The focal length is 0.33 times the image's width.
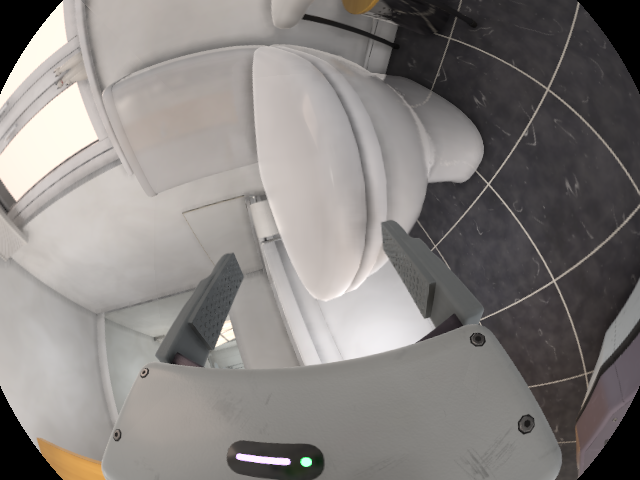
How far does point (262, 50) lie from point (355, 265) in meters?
0.34

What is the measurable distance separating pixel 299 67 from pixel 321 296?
25.5 centimetres

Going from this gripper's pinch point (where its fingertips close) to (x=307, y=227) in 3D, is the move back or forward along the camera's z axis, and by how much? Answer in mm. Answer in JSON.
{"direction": "forward", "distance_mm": 71}

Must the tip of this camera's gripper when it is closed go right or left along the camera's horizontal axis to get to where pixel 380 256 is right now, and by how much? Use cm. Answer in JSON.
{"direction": "right", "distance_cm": 7.3}

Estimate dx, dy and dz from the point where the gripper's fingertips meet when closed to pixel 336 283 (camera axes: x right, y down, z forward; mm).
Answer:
(25, 35, 62)

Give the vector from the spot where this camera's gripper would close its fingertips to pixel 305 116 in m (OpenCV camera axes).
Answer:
(-0.003, -0.105, 0.001)

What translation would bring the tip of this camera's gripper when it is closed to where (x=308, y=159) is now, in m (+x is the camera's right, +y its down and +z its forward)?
(-0.001, -0.073, 0.017)

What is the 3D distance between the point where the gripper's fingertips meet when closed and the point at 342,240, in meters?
0.03

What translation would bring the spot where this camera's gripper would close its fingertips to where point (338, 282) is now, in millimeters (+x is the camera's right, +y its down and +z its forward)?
(27, 34, 60)

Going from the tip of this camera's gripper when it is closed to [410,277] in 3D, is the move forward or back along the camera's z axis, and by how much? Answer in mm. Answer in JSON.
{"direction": "back", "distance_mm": 49}

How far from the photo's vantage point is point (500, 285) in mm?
431

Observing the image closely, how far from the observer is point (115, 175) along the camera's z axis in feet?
1.57

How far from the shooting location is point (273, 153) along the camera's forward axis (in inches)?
11.07

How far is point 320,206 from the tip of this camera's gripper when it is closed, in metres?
0.04

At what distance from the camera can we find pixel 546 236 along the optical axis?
0.925 ft

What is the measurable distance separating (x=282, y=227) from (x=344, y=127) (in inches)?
10.05

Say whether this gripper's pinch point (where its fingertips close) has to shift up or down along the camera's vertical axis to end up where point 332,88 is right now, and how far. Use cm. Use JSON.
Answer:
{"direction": "up", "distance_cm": 13.2}

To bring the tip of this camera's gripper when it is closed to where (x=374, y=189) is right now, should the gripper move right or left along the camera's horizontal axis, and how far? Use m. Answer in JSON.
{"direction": "right", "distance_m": 0.050}

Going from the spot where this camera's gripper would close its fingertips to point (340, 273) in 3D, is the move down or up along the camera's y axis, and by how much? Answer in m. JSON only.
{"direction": "down", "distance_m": 0.023}

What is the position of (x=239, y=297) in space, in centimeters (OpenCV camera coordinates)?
(-53.5, 38.2, 130.5)
